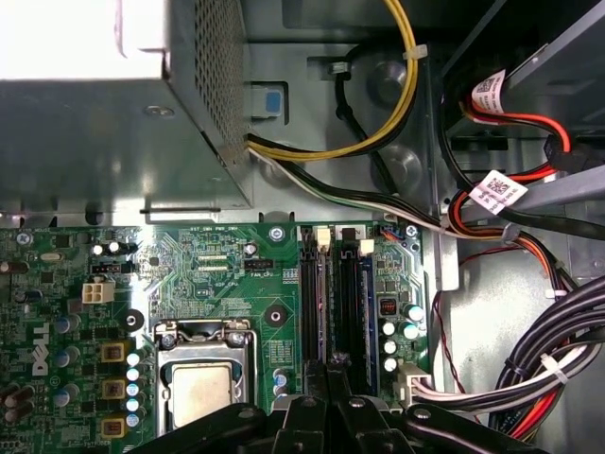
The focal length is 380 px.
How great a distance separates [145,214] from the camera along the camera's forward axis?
20.3cm

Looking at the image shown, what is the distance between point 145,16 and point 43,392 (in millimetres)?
205

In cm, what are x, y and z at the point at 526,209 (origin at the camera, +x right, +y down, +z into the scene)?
(8.2, -0.8, 13.5)

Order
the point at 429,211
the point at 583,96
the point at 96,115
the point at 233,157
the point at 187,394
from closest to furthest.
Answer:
the point at 96,115
the point at 233,157
the point at 583,96
the point at 187,394
the point at 429,211

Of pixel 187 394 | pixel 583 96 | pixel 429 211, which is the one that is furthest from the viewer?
pixel 429 211

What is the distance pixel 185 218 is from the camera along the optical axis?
204 millimetres

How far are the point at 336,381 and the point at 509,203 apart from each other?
0.292 feet

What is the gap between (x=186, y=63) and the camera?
0.07 m

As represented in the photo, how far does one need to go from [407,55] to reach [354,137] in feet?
0.25

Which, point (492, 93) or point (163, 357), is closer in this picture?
point (492, 93)

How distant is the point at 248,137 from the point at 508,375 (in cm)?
16.3

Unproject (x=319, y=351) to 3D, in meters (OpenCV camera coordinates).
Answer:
(0.009, 0.059, 0.185)

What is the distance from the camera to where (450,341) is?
213 mm

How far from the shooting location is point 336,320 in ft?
0.62

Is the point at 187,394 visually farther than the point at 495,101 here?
Yes

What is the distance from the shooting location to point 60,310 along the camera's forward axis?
19.4 centimetres

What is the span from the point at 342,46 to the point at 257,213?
11.2 centimetres

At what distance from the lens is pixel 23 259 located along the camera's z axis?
196 millimetres

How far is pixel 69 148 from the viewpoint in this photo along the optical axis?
96 millimetres

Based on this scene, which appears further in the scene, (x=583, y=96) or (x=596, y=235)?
(x=583, y=96)

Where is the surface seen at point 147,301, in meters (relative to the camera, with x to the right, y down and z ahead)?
(-0.081, 0.036, 0.196)

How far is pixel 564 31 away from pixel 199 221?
0.17 metres

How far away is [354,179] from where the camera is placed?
0.708ft
